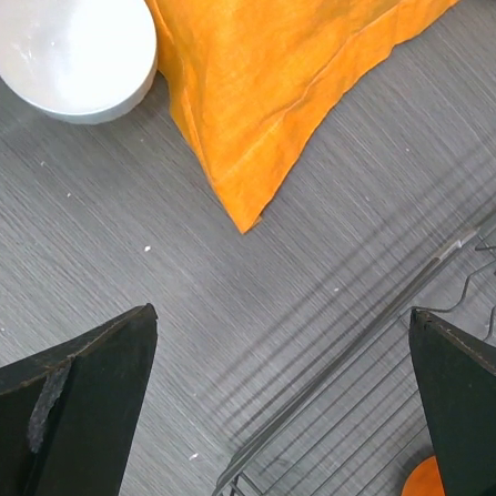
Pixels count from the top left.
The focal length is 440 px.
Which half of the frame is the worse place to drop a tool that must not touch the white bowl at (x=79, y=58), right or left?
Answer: Left.
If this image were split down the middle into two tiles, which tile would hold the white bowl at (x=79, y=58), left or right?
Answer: Left.
